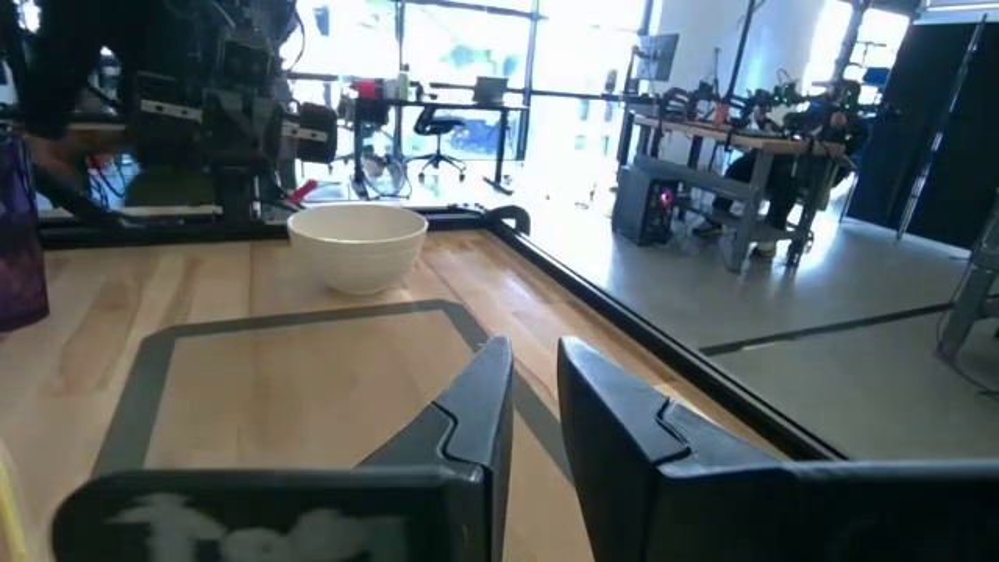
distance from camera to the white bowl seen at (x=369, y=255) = 20.3 in
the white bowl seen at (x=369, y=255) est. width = 5.1 in
